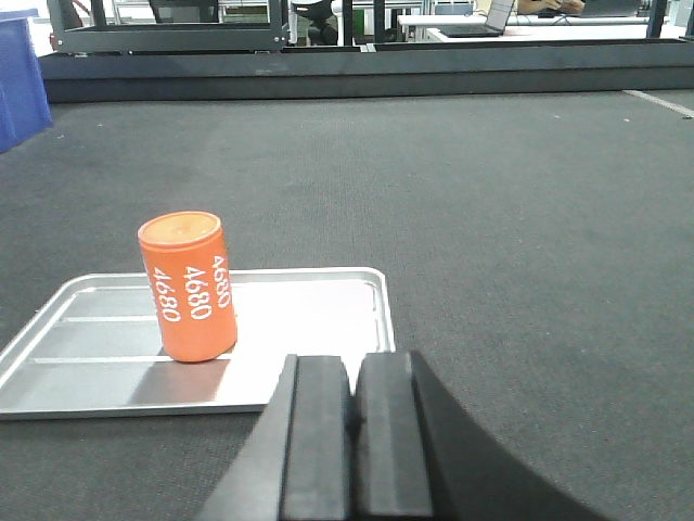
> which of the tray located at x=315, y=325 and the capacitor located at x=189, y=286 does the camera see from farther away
The tray
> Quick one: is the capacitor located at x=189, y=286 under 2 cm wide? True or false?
False
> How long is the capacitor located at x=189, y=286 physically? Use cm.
9.2 cm
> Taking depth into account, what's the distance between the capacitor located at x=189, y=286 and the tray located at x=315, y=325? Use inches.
3.7 in
